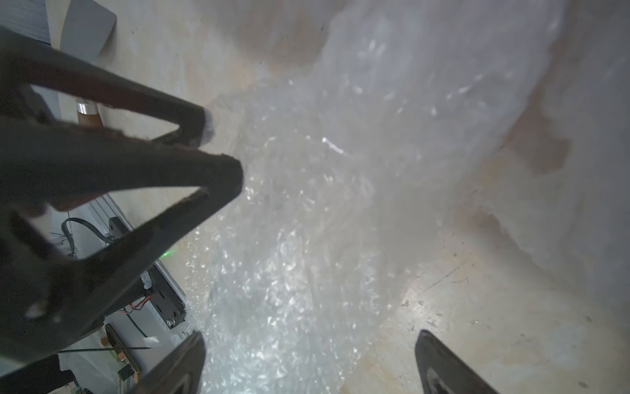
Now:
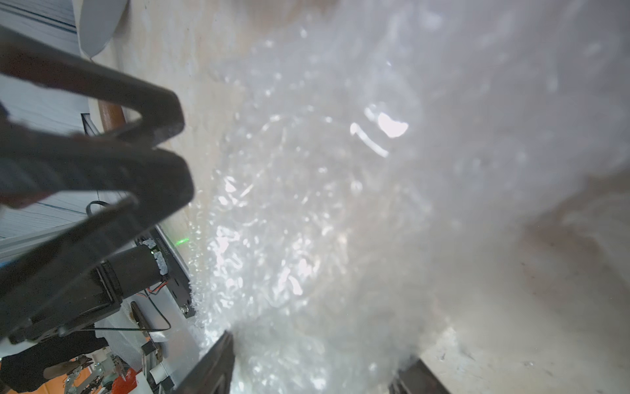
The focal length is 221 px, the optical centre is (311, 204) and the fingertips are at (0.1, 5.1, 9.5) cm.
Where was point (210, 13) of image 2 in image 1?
[200, 43]
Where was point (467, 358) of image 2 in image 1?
[431, 326]
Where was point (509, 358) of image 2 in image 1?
[460, 320]
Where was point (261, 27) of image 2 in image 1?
[248, 56]
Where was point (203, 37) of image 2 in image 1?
[193, 62]
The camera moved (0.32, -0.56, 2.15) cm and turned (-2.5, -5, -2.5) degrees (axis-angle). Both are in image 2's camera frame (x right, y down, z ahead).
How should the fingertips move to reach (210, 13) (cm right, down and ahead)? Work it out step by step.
Same point in image 1: (200, 43)
Lens distortion: small
Corrected for the turn = (200, 43) rotated by (2.5, 5, 2.5) degrees = (227, 30)
Shift in x = 227 - 210 = 17 px
Pixels from centre = 227 - 311 = -84 px
Depth = (focal length × move right - pixels from centre × move ahead) / shift = (221 × 0.32 - (-84) × 2.15) / 17 = (70.72 - (-180.6)) / 17 = 251.32 / 17 = 14.8 cm
Right of the camera ≈ -6.8 cm
Down from the camera ≈ -11.9 cm
From the fingertips = (right, down, depth) - fingertips = (-6.8, -11.9, 14.8) - (0.1, 5.1, 9.5) = (-6.9, -17.0, 5.3) cm
If I closed now, would that point be between the fingertips? no
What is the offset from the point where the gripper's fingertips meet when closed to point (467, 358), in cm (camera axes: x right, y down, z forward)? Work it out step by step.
Same point in image 1: (431, 326)
Lens distortion: small
Corrected for the turn = (431, 326) rotated by (2.5, 5, 2.5) degrees = (448, 325)
Shift in y = 325 - 358 = -33 px
Pixels from centre = 325 - 204 = 121 px
Depth = (focal length × move down - pixels from centre × move ahead) / shift = (221 × (-0.56) - 121 × 2.15) / (-33) = (-123.76 - 260.15) / (-33) = -383.91 / (-33) = 11.6 cm
Right of the camera ≈ 8.2 cm
Down from the camera ≈ 7.5 cm
From the fingertips = (right, down, depth) - fingertips = (8.2, 7.5, 11.6) - (0.1, 5.1, 9.5) = (8.1, 2.4, 2.1) cm
If I closed now, would that point be between the fingertips? no
